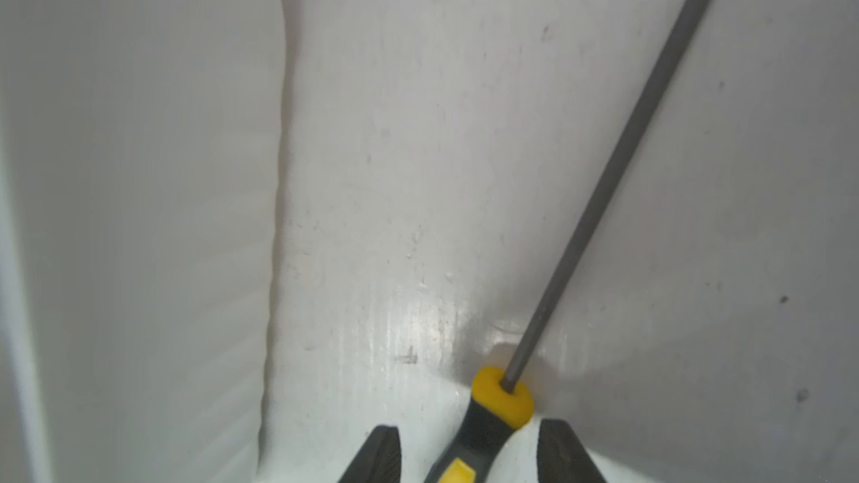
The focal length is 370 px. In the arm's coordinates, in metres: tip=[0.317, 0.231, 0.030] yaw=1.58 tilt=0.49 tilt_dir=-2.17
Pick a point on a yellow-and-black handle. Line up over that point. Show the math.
Yellow-and-black handle: at (501, 411)
Spot straight below the gripper: (458, 392)
Offset right in the picture ~ 0.015 m
Offset up in the picture ~ 0.006 m, ignoring height (the point only appears below the landing spot because of the viewpoint)
Picture right, in the arm's axes = (cos(yaw), sin(yaw)) = (cos(1.58), sin(1.58)) = (-0.009, 1.000)
Picture up, in the arm's axes = (-sin(yaw), cos(yaw)) = (-1.000, -0.009)
Move = offset right * picture right + offset up * picture up = 0.015 * (-0.009, 1.000) + 0.006 * (-1.000, -0.009) = (-0.006, 0.015) m
Target = tip + move = (0.317, 0.231) + (-0.006, 0.015) = (0.311, 0.246) m
Distance to move = sqrt((-0.006)**2 + 0.015**2) = 0.016 m
Lined up already (within 0.02 m)? 0.016 < 0.02, so yes
